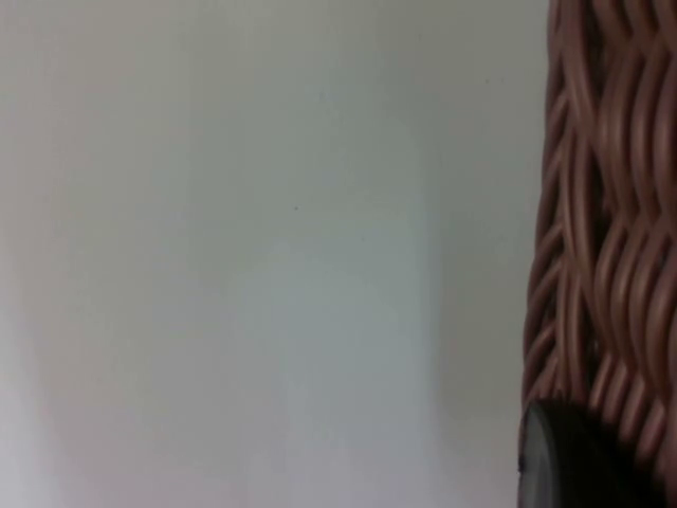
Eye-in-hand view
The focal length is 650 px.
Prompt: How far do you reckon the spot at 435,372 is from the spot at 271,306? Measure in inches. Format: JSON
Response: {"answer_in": 3.2}

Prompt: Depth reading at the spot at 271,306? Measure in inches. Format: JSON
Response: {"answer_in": 9.5}

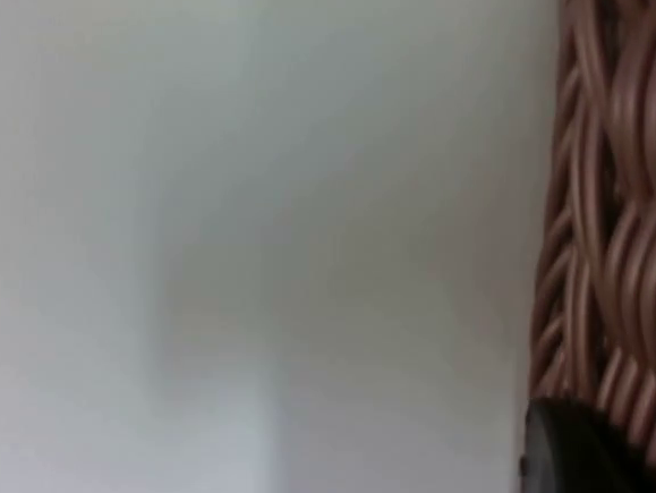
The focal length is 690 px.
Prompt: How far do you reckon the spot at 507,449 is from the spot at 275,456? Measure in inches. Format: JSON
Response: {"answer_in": 2.2}

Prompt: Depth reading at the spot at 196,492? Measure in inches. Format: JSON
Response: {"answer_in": 5.4}

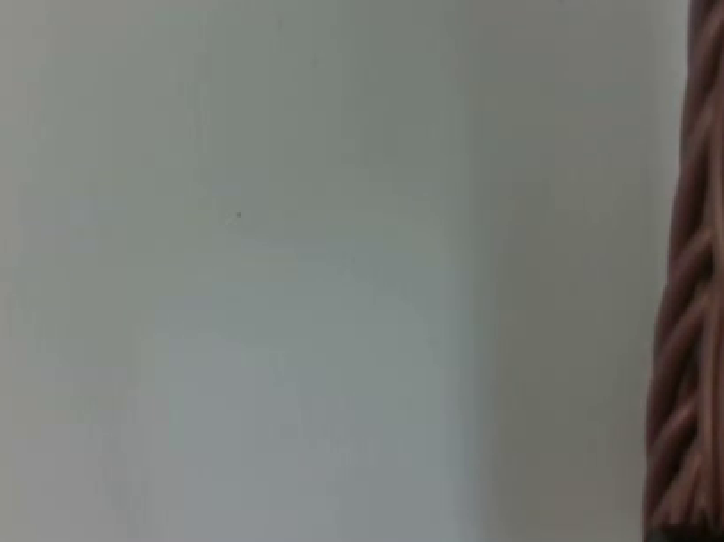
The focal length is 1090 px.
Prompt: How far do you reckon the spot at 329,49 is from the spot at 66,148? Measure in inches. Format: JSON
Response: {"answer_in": 2.5}

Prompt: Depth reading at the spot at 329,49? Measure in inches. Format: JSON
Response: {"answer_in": 9.7}

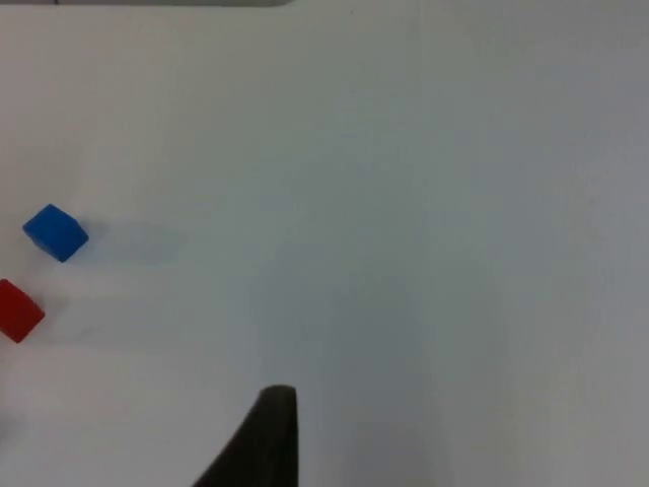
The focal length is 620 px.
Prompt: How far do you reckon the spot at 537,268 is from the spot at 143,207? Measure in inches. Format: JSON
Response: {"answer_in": 12.8}

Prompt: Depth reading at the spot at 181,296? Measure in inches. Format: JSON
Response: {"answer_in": 18.7}

